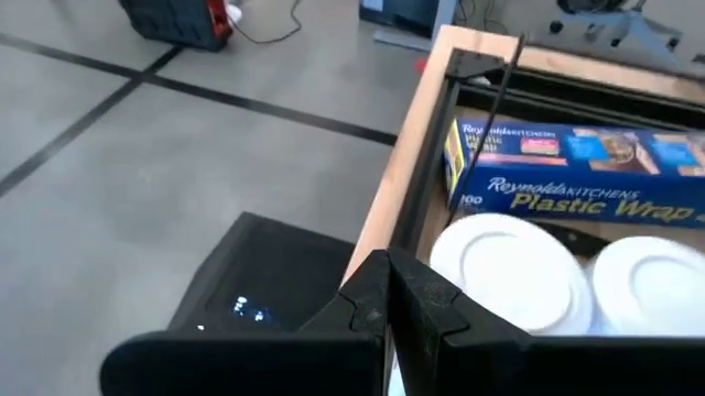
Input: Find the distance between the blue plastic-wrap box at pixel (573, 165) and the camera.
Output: around 0.26 metres
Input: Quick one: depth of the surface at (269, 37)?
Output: around 2.03 metres
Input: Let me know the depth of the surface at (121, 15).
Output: around 2.11 metres
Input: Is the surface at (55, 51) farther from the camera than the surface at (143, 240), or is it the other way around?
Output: the surface at (55, 51)
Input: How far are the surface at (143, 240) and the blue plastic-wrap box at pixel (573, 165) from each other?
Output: around 1.28 metres
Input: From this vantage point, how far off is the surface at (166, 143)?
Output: around 1.48 metres
